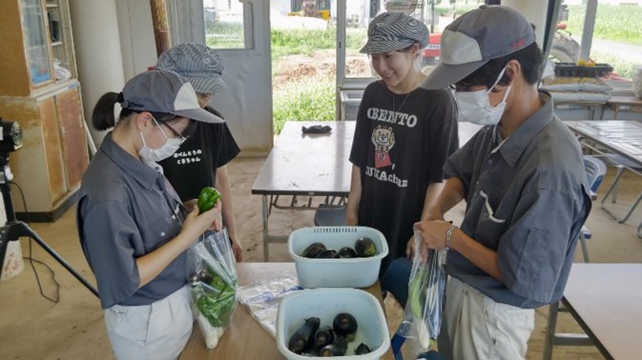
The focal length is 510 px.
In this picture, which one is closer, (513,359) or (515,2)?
(513,359)

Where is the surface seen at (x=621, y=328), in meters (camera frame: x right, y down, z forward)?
(0.89, 0.44, 1.50)

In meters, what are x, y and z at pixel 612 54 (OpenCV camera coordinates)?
(3.03, -1.30, 5.27)

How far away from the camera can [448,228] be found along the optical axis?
130cm

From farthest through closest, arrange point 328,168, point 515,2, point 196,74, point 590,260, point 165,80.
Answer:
point 515,2 → point 590,260 → point 328,168 → point 196,74 → point 165,80

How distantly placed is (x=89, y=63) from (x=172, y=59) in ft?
10.2

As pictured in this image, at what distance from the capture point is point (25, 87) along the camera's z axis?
345 cm

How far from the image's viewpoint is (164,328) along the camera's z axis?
129 cm

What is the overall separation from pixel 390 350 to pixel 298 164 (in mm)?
1712

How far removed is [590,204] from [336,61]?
4411 millimetres

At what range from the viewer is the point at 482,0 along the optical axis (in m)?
5.28

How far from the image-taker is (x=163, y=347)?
130cm

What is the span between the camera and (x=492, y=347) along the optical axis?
1.27 meters

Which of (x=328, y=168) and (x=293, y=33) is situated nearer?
(x=328, y=168)

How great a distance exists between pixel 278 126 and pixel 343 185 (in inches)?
170

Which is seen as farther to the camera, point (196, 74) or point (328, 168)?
point (328, 168)

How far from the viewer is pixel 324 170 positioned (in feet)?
9.04

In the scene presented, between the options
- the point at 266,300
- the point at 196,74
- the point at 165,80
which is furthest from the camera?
the point at 196,74

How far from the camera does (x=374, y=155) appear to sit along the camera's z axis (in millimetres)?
1899

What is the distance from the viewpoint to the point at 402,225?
6.20ft

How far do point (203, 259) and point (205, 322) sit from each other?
0.16m

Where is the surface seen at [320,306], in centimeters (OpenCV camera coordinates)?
(0, 30, 122)

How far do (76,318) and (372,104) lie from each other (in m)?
1.98
